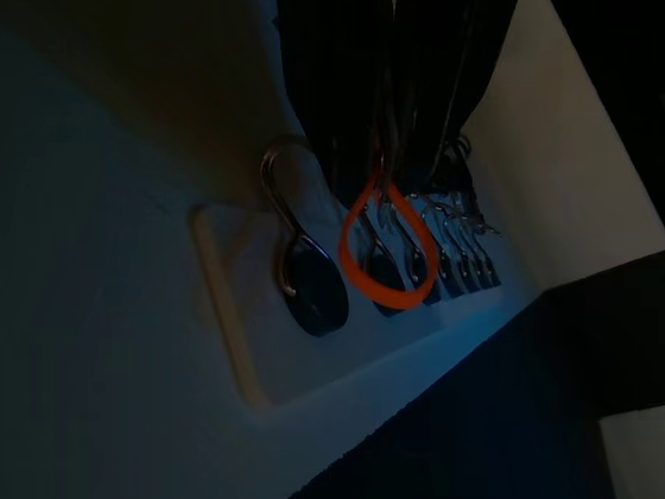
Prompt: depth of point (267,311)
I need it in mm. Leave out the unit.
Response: 87

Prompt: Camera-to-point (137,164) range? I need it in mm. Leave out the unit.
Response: 77

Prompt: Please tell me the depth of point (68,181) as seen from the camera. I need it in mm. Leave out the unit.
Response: 67

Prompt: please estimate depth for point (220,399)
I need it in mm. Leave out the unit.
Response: 73

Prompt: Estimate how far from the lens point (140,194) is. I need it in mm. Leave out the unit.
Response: 75

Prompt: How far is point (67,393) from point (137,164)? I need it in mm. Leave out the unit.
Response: 37

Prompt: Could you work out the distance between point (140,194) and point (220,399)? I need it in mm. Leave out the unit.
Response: 35

